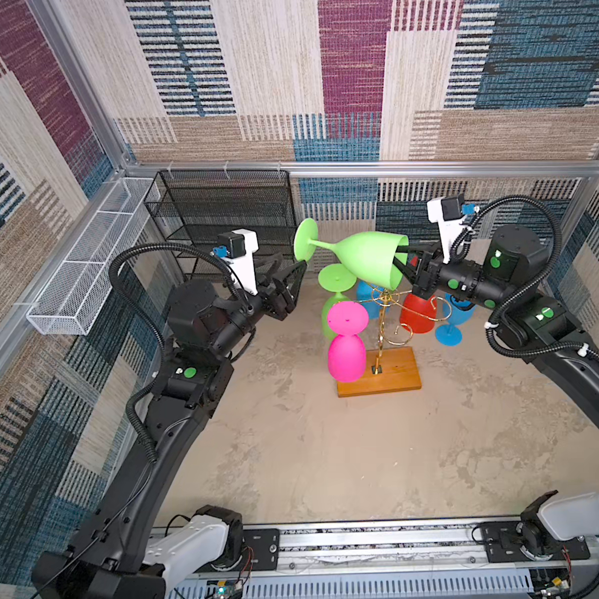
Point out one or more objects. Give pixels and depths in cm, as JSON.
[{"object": "pink wine glass", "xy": [348, 319], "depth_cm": 68.5}]
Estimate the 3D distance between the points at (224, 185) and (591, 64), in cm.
88.8
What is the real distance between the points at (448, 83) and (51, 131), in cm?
80.7
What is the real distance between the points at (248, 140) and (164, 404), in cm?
69.0
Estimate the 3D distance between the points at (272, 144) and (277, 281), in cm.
52.0
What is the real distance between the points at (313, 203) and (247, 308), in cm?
59.2
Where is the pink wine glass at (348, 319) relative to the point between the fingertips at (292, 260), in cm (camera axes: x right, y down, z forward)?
9.5, 10.1, 4.3
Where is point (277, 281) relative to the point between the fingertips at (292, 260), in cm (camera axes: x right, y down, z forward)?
-0.9, 4.3, -8.0
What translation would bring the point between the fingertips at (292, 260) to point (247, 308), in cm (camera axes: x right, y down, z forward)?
-5.5, 8.3, -8.0
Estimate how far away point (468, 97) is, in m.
0.848
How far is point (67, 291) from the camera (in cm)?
72.6
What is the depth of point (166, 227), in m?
1.108
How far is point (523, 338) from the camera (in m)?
0.486
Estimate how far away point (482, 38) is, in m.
0.755
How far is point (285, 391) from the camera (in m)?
0.976
